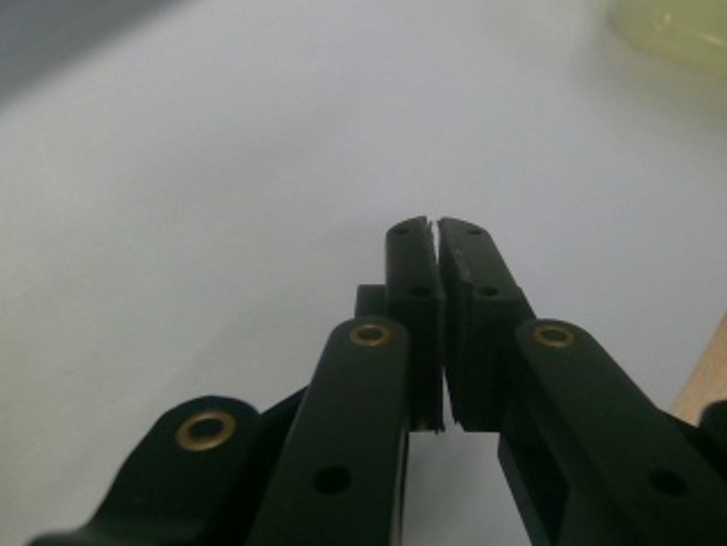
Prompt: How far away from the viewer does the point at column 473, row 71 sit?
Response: approximately 17.8 centimetres

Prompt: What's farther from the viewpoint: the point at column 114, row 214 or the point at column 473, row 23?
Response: the point at column 473, row 23

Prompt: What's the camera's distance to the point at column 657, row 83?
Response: approximately 18.2 centimetres

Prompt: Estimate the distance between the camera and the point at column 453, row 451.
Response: approximately 12.3 centimetres

